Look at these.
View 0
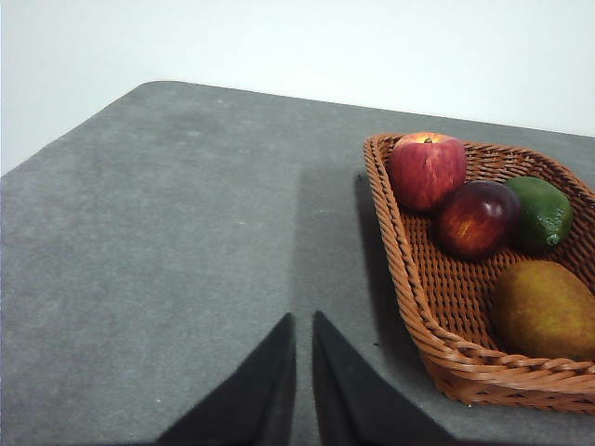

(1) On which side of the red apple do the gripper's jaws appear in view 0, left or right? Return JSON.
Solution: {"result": "left"}
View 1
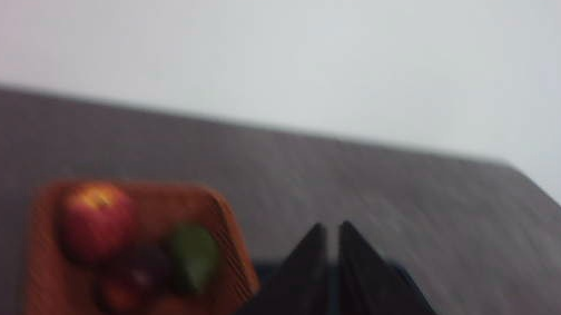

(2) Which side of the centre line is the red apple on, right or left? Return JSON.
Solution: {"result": "left"}
